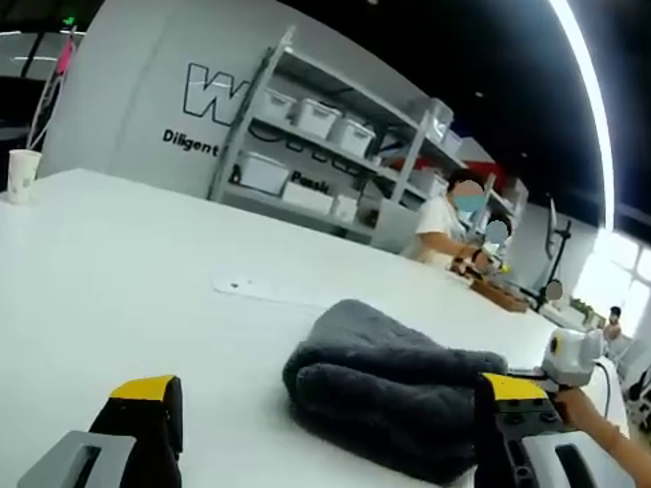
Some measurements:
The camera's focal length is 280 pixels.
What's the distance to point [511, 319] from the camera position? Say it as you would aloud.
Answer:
eighty-nine centimetres
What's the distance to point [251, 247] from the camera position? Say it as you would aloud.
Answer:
fifty-six centimetres
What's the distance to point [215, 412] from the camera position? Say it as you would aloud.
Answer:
sixteen centimetres
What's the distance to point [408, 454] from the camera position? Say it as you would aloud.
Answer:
sixteen centimetres
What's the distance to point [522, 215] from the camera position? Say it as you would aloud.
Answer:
five hundred two centimetres
